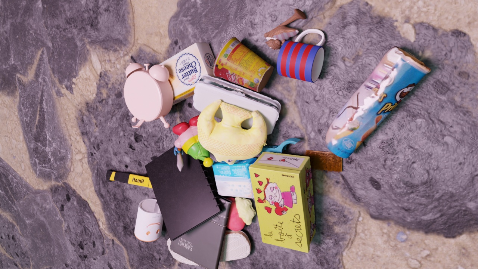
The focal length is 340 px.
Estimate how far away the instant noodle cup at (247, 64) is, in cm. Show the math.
Endpoints: (219, 52), (267, 82)
Actual size ≈ 12.9 cm
Size in pixels = √((267 − 219)² + (82 − 52)²) = 57 px
Distance from the camera = focal length × actual size ÷ size in pixels = 340 × 12.9 ÷ 57 = 76.9 cm
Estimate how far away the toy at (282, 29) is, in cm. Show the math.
Endpoints: (267, 45), (304, 14)
Actual size ≈ 10.6 cm
Size in pixels = √((304 − 267)² + (45 − 14)²) = 48 px
Distance from the camera = focal length × actual size ÷ size in pixels = 340 × 10.6 ÷ 48 = 75.1 cm
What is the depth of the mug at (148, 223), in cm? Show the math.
Endpoints: (152, 198), (146, 241)
Actual size ≈ 13.6 cm
Size in pixels = √((152 − 146)² + (241 − 198)²) = 43 px
Distance from the camera = focal length × actual size ÷ size in pixels = 340 × 13.6 ÷ 43 = 107.5 cm
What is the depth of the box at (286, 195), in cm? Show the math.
Endpoints: (280, 153), (287, 248)
Actual size ≈ 21.9 cm
Size in pixels = √((287 − 280)² + (248 − 153)²) = 95 px
Distance from the camera = focal length × actual size ÷ size in pixels = 340 × 21.9 ÷ 95 = 78.4 cm
